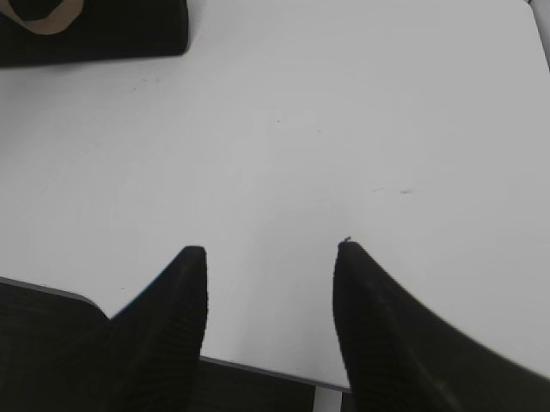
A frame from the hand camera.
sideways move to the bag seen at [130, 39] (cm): left by 12.1
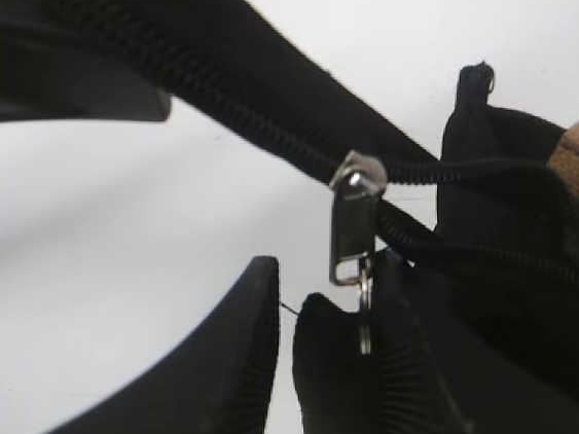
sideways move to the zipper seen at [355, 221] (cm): right by 0.6
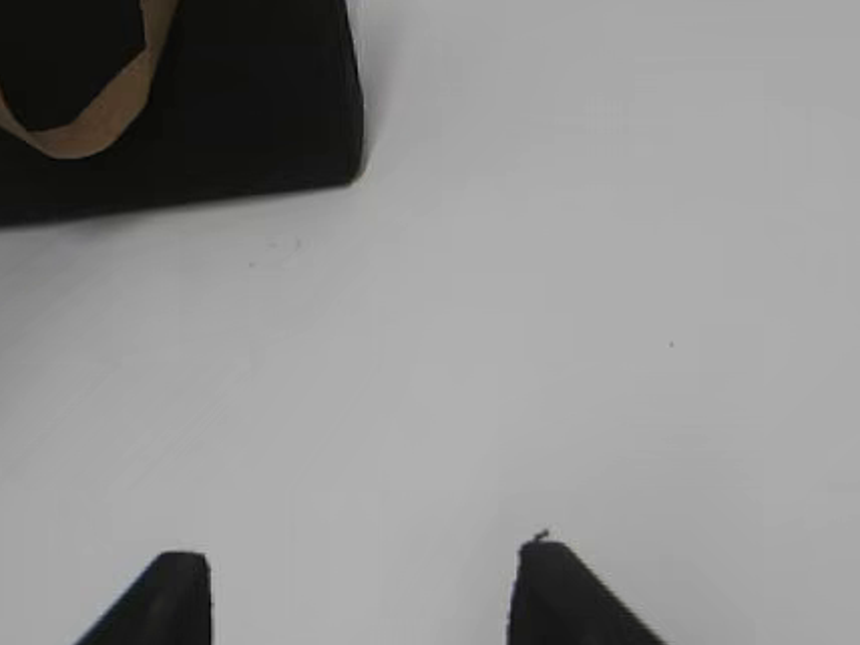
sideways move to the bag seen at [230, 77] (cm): left by 4.8
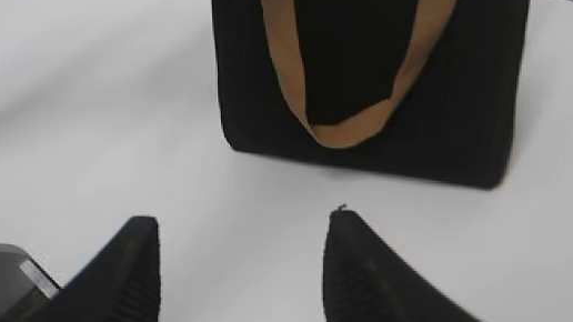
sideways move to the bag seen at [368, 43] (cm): right by 9.4
